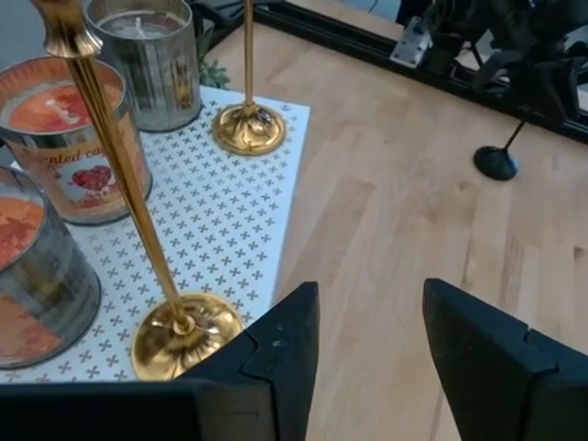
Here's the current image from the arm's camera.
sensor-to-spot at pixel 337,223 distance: 495 mm
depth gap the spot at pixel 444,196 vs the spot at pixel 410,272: 79 mm
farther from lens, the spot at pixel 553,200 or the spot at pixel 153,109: the spot at pixel 553,200
